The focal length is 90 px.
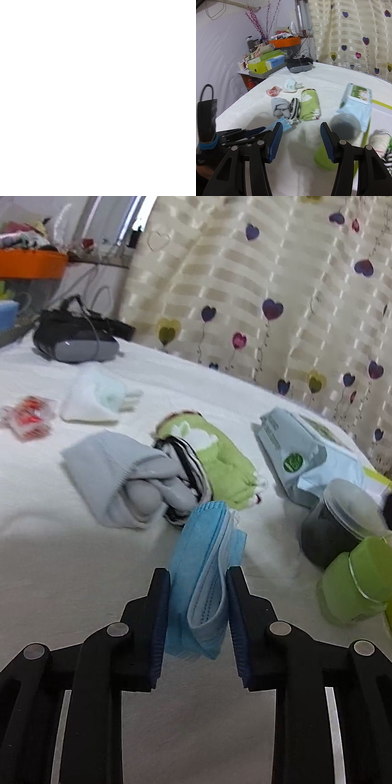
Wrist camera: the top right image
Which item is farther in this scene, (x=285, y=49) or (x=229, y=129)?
(x=285, y=49)

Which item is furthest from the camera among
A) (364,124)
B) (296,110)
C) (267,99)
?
(267,99)

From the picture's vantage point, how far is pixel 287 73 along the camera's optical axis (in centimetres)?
53.7

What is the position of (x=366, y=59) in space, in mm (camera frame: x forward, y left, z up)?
(497, -535, 302)

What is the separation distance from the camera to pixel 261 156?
0.193 feet

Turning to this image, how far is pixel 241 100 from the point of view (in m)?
0.401

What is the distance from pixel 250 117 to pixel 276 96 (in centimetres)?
13.1

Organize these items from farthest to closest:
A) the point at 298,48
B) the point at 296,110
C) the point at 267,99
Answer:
the point at 298,48 → the point at 267,99 → the point at 296,110

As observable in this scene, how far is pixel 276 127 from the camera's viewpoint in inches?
3.86

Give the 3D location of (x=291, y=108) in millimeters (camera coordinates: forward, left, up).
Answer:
(257, 6, -30)

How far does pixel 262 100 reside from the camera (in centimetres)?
36.8

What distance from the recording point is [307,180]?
0.131 metres

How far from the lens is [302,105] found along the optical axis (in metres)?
0.271

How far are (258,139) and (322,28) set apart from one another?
697 millimetres

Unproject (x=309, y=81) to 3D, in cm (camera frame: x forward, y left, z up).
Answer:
(42.4, -6.9, 7.8)

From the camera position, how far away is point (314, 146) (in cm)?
19.1

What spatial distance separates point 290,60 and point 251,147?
19.78 inches

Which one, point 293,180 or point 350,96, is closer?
point 293,180

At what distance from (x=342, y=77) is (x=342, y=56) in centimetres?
28.2

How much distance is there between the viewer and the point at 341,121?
0.166m

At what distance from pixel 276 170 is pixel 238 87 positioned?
1.185 meters

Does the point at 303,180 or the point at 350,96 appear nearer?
the point at 303,180

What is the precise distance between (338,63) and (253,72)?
0.644 metres
